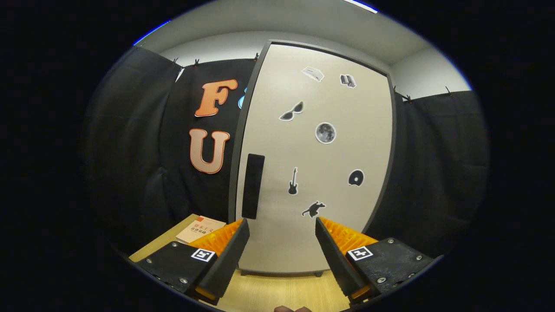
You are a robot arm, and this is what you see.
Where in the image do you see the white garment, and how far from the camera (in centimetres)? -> Not found
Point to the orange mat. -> No orange mat in this image
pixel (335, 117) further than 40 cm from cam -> No
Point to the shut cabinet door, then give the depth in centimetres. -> (317, 164), 25.7 cm
